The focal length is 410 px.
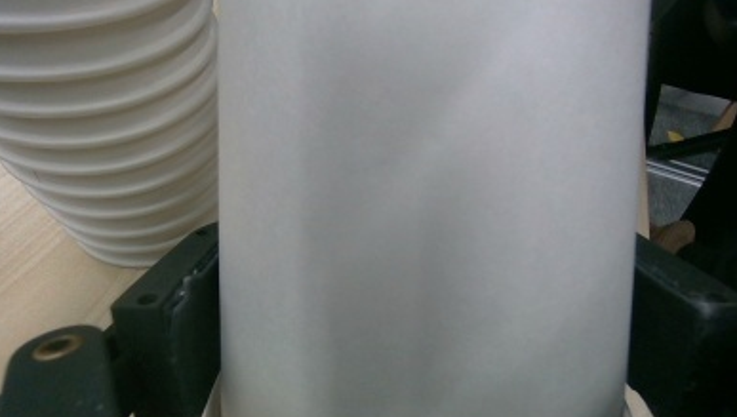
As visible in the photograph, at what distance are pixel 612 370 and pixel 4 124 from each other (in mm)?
163

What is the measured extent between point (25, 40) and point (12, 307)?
12.0 cm

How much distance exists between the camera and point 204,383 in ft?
0.246

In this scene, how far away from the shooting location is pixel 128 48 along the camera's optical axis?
111mm

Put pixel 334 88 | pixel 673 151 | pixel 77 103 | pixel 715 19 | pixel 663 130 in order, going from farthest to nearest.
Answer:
pixel 663 130
pixel 673 151
pixel 715 19
pixel 77 103
pixel 334 88

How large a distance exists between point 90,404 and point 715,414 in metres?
0.087

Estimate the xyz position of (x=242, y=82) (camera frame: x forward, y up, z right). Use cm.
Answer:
(6.0, 1.8, -1.8)

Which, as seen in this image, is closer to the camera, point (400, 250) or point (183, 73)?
point (400, 250)

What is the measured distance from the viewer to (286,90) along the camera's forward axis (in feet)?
0.180

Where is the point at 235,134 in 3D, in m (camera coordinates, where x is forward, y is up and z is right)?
(0.063, 0.011, -0.020)

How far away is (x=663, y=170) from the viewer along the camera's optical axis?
1.055 meters

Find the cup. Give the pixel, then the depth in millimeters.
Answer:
(431, 214), 54 millimeters

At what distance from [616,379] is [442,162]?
0.047 meters

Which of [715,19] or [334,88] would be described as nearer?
[334,88]

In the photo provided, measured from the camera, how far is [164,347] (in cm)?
6.5

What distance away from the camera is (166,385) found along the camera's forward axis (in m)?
0.067

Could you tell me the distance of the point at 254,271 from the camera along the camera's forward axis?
63 mm

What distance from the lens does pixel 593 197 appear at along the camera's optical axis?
0.057 metres
